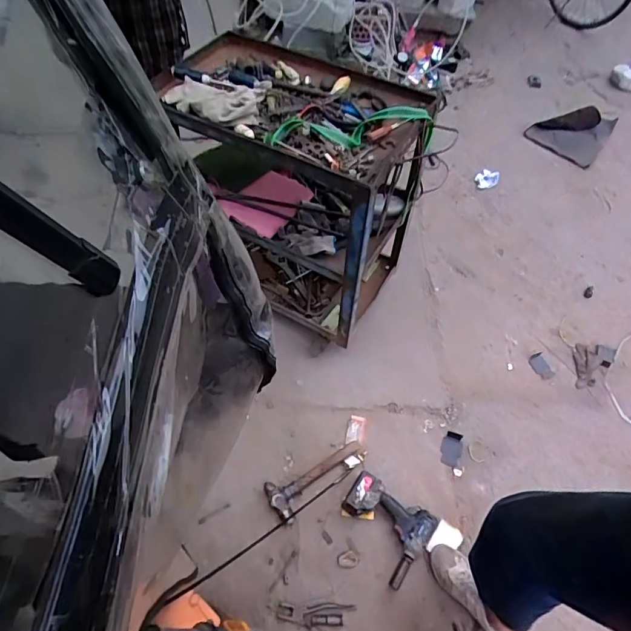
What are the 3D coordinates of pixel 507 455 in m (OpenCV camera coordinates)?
(0.561, 0.408, 1.283)

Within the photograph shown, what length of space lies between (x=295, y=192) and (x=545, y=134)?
1564 millimetres

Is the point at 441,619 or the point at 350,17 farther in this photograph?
the point at 350,17

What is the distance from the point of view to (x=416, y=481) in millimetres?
1227

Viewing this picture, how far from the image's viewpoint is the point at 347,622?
1029mm

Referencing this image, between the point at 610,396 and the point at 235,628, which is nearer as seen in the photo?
the point at 235,628

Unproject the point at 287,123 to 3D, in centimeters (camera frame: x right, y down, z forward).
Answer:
(-6.1, -41.8, 95.7)

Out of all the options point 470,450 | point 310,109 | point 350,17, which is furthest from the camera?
point 350,17

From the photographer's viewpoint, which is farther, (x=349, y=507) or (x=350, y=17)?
(x=350, y=17)

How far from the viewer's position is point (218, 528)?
3.661 ft

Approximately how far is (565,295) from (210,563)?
147.4 cm

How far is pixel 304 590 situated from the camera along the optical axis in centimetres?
106.3

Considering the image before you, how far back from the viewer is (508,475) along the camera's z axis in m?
1.248

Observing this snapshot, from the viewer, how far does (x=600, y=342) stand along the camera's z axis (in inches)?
59.42

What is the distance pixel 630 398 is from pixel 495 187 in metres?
0.978

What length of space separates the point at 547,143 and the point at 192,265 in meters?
2.286

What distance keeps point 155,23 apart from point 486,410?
1.331 metres

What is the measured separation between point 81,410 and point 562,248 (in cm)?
175.8

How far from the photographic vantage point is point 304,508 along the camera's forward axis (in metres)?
1.138

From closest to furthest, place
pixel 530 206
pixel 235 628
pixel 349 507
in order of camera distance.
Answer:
pixel 235 628 < pixel 349 507 < pixel 530 206

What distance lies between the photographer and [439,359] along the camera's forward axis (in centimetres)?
144.6

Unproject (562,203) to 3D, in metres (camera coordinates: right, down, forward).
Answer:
(1.047, -0.474, 1.860)

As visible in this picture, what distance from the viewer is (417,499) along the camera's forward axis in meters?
1.195
